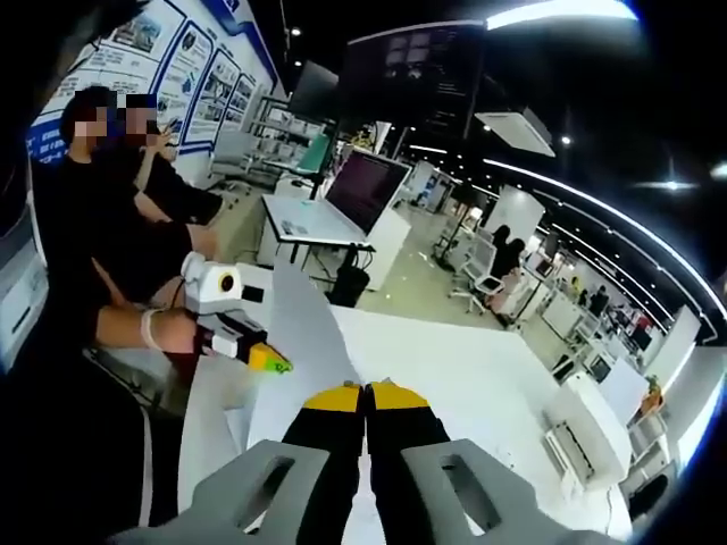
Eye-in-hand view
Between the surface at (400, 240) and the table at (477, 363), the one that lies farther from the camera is the surface at (400, 240).
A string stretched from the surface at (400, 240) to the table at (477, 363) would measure 1579 mm.
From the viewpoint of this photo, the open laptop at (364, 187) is 715 mm away.
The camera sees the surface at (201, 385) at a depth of 276 mm.
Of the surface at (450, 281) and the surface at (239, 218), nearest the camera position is the surface at (239, 218).
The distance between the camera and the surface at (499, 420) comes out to 440 mm.
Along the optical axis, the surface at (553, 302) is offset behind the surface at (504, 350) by 3394 mm.
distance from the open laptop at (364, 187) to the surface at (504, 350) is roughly 781 mm
